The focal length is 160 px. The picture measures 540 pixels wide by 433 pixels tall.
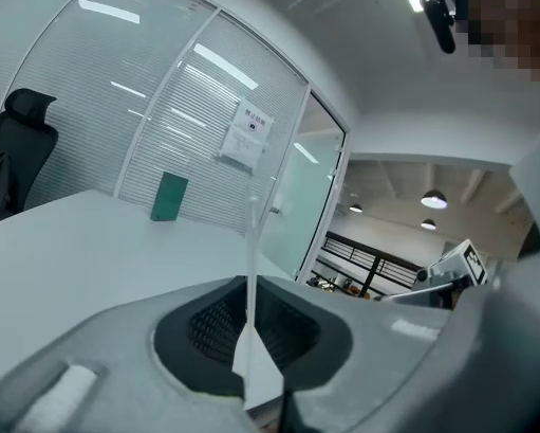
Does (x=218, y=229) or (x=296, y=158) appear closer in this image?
(x=218, y=229)

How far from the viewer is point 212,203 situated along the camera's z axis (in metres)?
1.113

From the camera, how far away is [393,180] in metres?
4.084

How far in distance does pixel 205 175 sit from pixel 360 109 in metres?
2.623

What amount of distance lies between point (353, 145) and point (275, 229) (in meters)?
1.641

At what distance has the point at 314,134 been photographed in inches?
70.74

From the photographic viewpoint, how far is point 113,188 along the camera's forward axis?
689 mm

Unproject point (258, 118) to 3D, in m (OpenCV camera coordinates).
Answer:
(-0.081, -0.792, 1.140)

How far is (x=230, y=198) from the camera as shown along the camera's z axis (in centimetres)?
119.1

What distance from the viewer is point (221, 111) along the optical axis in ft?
3.167

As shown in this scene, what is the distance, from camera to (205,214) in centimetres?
109.7

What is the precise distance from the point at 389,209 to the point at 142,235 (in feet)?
20.135

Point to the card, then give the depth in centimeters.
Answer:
[169,198], 73.6 centimeters

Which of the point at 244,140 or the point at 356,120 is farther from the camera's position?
the point at 356,120

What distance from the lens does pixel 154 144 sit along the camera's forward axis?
30.42 inches

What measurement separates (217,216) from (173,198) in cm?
42.3

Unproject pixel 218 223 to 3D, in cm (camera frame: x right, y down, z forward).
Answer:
(-39.4, 6.1, 117.9)

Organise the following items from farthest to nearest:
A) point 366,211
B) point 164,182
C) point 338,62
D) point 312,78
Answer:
point 366,211 > point 338,62 > point 312,78 > point 164,182
